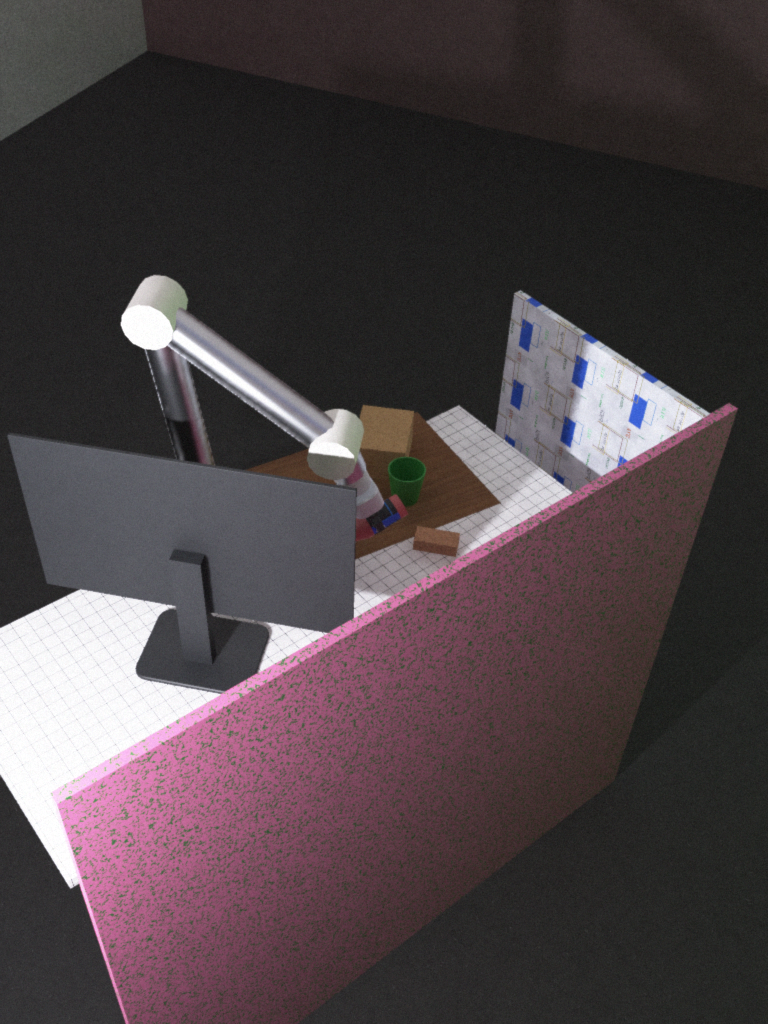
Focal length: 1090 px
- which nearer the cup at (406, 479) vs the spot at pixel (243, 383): The spot at pixel (243, 383).
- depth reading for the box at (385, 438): 2.38 m.
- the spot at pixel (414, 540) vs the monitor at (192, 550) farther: The spot at pixel (414, 540).
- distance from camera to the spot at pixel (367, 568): 2.21 m.
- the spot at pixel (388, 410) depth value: 2.45 m.
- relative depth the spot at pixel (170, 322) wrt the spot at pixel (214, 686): -0.30 m.
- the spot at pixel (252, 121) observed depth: 5.46 m.
